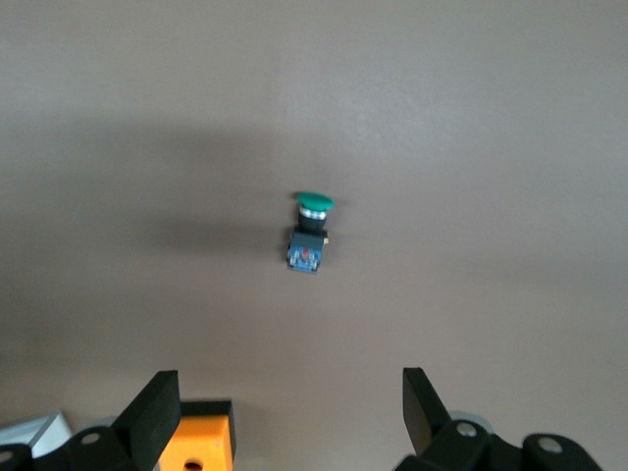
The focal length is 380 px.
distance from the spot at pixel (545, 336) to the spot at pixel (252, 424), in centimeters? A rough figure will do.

38 cm

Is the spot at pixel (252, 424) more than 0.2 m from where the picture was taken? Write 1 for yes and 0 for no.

1

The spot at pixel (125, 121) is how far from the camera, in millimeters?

378 mm

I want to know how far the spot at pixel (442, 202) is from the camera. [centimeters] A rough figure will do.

41 cm

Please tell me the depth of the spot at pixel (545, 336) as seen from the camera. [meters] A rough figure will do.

0.46 m

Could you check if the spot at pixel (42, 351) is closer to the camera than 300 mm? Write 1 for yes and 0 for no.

0

